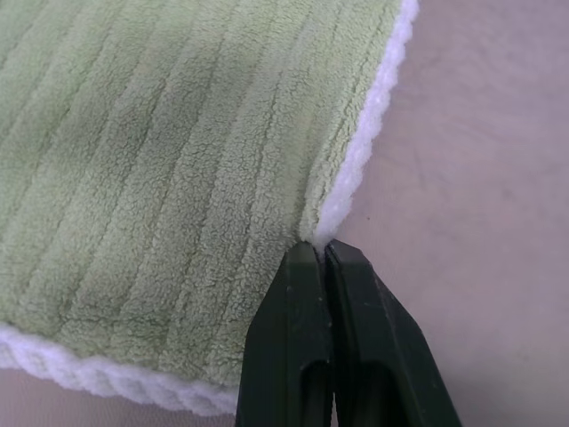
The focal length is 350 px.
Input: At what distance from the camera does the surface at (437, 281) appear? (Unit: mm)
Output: It's 106 millimeters away.
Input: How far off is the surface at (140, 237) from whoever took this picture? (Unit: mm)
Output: Maybe 92 millimeters.
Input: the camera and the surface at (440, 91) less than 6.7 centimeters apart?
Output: No.
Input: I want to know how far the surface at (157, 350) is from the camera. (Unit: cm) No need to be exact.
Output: 8 centimeters or so.
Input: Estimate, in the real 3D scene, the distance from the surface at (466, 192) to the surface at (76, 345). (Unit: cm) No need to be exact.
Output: Roughly 12 centimeters in a straight line.
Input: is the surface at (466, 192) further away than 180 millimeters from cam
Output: No.
